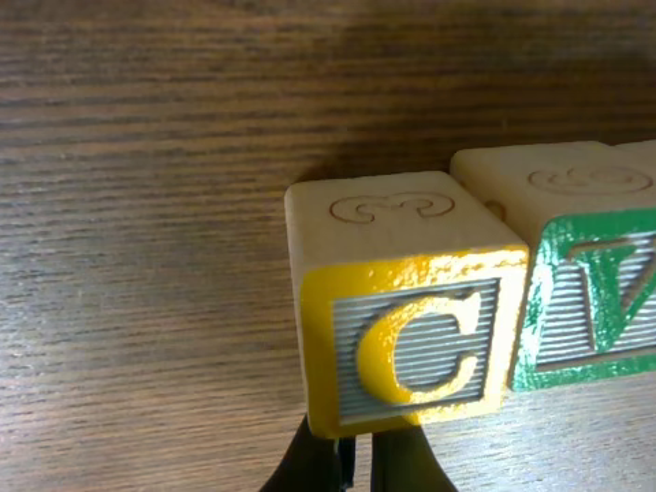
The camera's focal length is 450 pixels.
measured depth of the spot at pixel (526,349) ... 0.062 m.
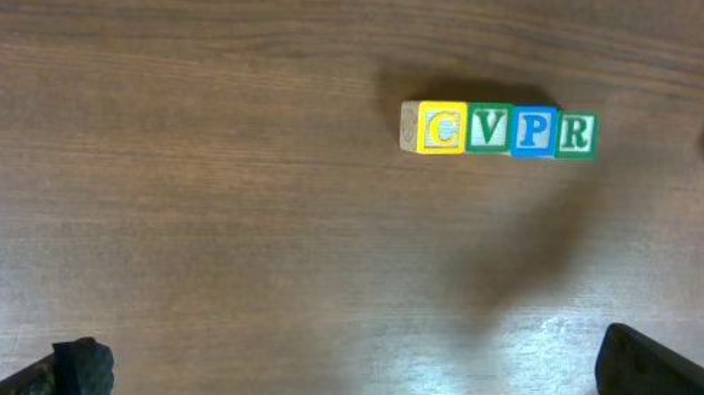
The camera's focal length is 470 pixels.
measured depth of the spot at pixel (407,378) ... 0.334 m.
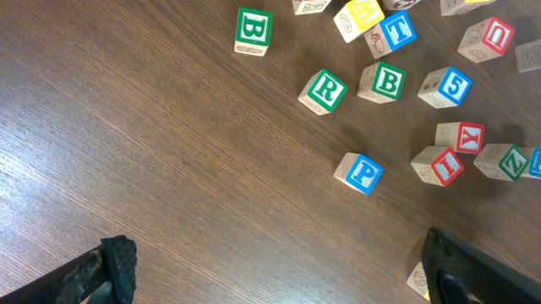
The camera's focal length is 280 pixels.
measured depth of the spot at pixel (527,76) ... 0.324 m.
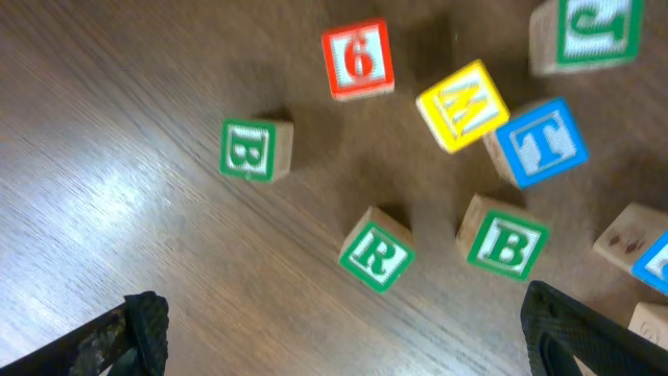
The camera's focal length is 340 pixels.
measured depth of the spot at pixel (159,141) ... 0.218 m.
